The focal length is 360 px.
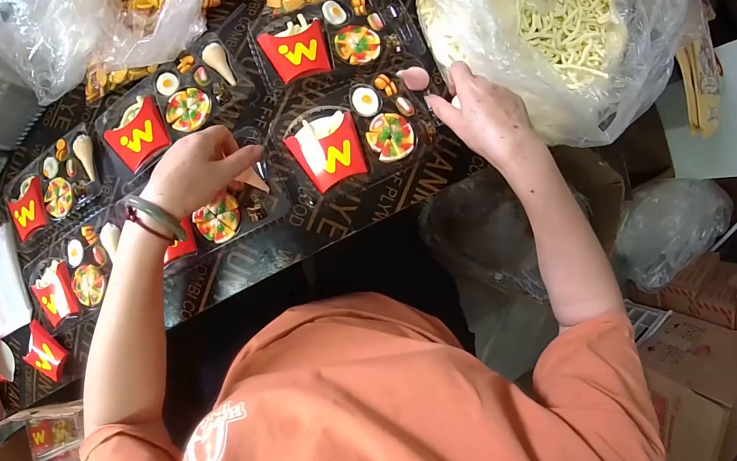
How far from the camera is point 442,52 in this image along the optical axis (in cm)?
38.7

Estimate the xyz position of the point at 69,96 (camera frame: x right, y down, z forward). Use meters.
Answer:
(-0.433, -0.221, 0.361)

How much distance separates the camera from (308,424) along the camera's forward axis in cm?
21.0

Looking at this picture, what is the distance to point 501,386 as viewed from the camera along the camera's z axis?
252 millimetres

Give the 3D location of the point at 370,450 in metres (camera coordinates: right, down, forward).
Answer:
(0.004, 0.134, 0.188)

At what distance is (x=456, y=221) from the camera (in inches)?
31.79

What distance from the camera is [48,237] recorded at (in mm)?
352

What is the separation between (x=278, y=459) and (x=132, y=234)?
0.669ft

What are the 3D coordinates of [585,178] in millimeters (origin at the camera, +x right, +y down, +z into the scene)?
(565, -148, 792)

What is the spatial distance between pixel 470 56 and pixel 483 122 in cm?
10.9

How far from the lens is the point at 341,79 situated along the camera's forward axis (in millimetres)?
402

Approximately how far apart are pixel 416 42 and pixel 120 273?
0.417 m

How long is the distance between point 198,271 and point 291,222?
0.127 meters

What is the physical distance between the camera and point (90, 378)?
0.720ft

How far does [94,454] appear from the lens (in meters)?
0.186

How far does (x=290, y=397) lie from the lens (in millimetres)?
227
